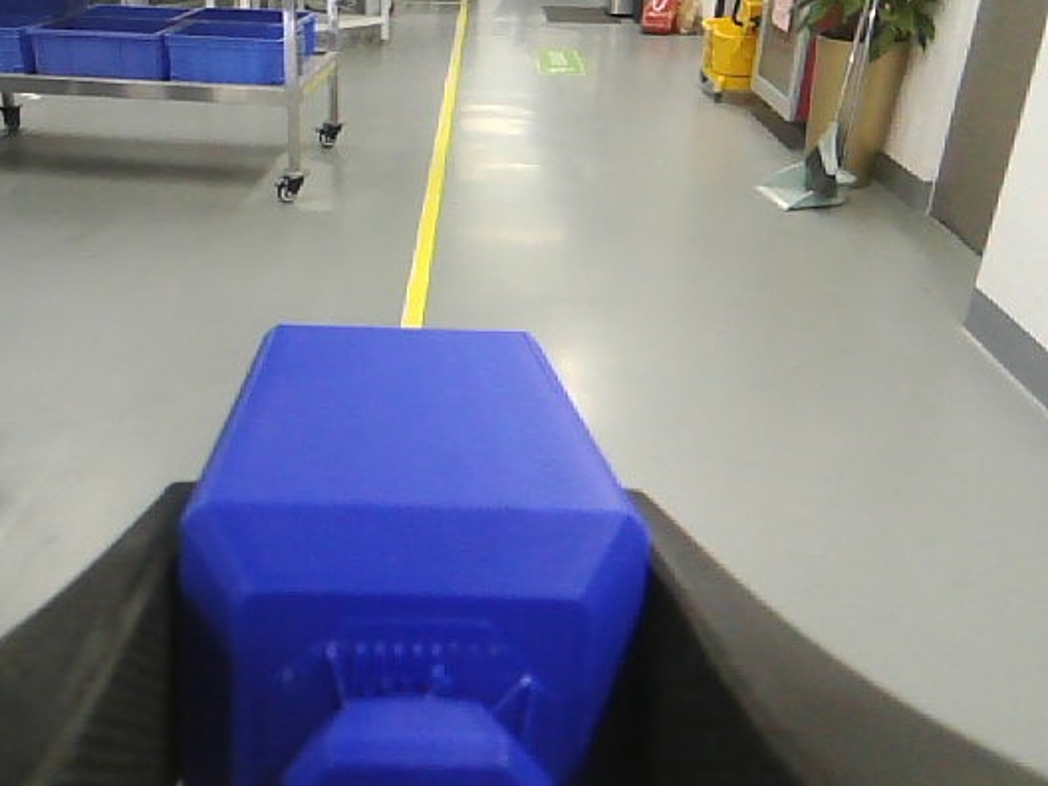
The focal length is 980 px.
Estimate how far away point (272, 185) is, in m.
3.53
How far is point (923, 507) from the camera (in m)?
1.88
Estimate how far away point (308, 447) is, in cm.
10.7
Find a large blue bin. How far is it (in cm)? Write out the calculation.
Location: (415, 544)
Edge pixels: (181, 574), (644, 574)
Span in pixels = 644 - 181 = 463 px
True span ~ 4.5 cm
Depth = focal length * true span / span in pixels = 980 * 4.5 / 463 = 9.5 cm
